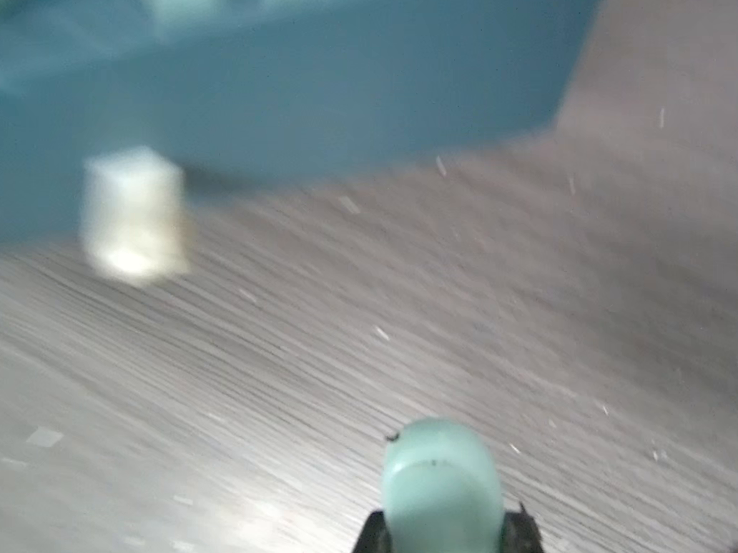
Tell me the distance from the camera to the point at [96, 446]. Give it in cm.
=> 24.5 cm
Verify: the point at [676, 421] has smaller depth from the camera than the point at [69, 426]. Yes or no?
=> Yes
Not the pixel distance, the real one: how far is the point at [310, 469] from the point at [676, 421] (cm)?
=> 15.0 cm
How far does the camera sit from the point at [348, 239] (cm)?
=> 21.7 cm
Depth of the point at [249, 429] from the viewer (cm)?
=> 22.3 cm
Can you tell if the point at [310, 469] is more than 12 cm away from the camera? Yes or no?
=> Yes
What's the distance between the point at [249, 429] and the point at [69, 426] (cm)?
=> 8.7 cm
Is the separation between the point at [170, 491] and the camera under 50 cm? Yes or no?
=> Yes
